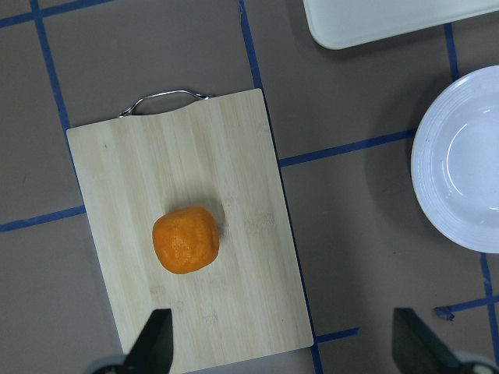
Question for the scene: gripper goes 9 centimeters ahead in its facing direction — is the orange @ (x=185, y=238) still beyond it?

yes

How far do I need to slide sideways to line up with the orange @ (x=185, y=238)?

left 8.3 centimeters

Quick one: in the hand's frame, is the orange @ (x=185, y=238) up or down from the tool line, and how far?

down 2.1 centimeters

